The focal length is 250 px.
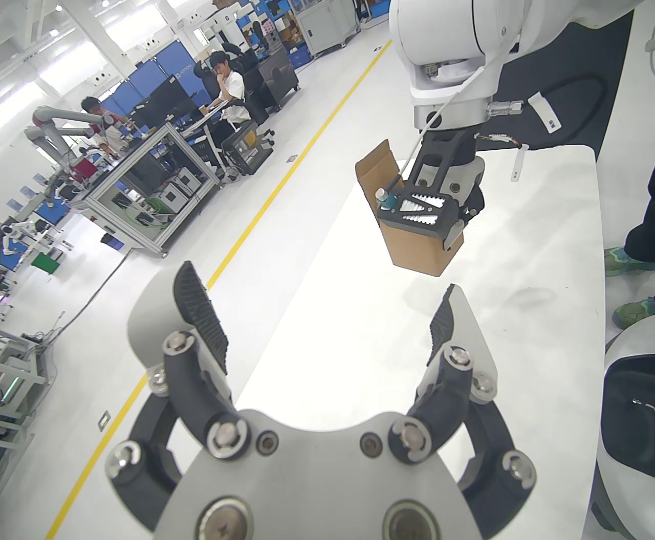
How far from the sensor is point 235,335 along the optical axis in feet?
5.275

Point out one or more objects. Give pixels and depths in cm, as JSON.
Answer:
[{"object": "carton", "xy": [410, 250], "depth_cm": 36.9}]

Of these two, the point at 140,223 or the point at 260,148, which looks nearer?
the point at 140,223

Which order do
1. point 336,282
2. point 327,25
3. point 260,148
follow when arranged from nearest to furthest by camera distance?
point 336,282 < point 260,148 < point 327,25

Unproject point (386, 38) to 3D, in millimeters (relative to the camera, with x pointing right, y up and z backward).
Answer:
(1101, 3878, -3804)

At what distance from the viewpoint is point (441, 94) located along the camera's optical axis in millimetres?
219

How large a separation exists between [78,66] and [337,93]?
636.7cm

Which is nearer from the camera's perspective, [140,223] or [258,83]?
[140,223]

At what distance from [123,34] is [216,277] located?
7.272 meters

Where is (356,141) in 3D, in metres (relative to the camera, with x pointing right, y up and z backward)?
(0.356, 1.258, -2.317)

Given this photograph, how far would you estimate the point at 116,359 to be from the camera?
2.028 m

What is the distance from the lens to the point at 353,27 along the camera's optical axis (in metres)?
4.749

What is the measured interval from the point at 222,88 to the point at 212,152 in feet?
2.432

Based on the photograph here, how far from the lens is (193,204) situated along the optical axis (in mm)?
2885

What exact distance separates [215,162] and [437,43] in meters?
3.396

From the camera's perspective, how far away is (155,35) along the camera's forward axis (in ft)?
17.414

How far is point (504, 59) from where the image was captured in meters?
0.198

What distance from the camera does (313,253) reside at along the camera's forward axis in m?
1.723
